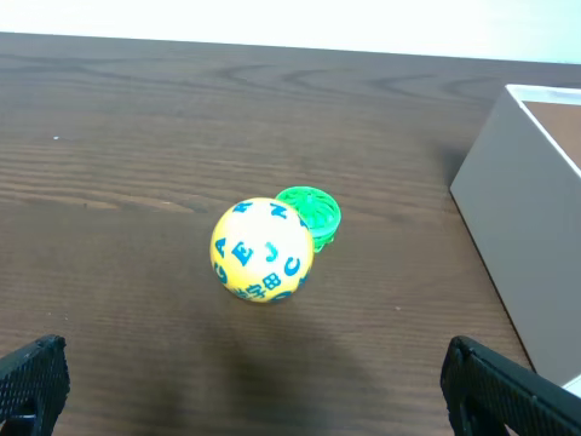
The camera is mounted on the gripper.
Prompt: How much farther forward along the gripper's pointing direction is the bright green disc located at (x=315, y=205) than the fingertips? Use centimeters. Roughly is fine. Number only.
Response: 19

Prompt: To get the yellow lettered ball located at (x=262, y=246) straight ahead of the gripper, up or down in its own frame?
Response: down

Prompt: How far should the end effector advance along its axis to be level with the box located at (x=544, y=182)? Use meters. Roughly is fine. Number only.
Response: 0.15

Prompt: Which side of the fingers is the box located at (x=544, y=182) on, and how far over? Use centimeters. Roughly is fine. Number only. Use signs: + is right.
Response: +18

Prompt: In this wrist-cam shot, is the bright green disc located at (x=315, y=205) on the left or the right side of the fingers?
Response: right

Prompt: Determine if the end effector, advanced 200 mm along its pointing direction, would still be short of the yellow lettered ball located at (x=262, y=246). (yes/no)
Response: No.

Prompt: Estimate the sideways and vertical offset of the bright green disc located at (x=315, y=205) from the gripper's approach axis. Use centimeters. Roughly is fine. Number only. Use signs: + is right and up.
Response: (+5, -5)

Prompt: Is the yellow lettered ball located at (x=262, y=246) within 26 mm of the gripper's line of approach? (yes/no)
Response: No.

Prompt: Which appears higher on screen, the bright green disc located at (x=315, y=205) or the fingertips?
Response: The bright green disc located at (x=315, y=205).

